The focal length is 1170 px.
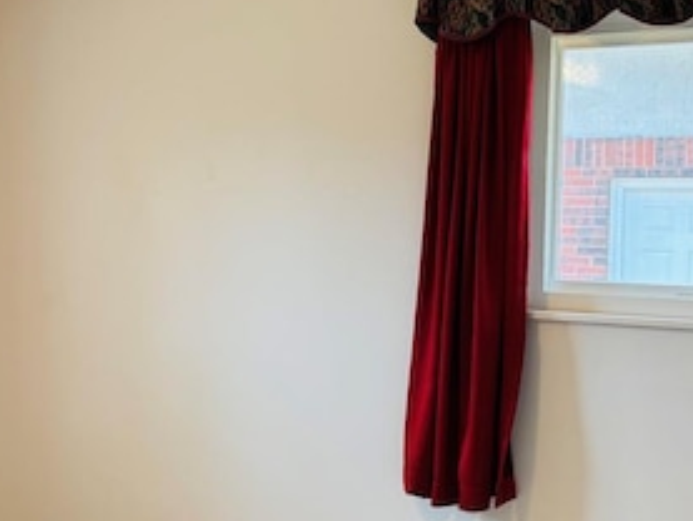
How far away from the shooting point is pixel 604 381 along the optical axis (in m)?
3.45

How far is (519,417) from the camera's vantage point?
3548mm

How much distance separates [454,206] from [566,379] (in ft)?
1.96

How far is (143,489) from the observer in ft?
13.5

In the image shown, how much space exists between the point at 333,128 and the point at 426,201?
1.42ft

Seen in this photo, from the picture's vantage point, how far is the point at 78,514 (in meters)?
4.24

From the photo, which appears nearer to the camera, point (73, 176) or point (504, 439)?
point (504, 439)

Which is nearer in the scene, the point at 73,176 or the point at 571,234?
the point at 571,234

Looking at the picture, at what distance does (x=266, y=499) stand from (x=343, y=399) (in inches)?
18.2

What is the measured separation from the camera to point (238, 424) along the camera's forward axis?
3.95 meters

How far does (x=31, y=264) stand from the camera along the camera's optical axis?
14.1ft

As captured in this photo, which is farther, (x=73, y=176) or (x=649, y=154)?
(x=73, y=176)

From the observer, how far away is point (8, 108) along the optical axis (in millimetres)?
4278

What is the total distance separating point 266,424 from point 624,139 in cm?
145

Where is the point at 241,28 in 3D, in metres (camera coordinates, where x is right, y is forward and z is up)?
(-0.35, 3.86, 0.76)

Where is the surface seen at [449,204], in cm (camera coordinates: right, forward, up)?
(29, 345, 16)

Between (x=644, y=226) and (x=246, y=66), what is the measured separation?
1351mm

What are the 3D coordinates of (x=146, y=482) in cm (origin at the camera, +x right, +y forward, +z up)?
(-71, 411, -79)

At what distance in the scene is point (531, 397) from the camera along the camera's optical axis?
3.53 m

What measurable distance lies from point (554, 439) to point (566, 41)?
3.79ft

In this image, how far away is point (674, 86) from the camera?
11.2 feet
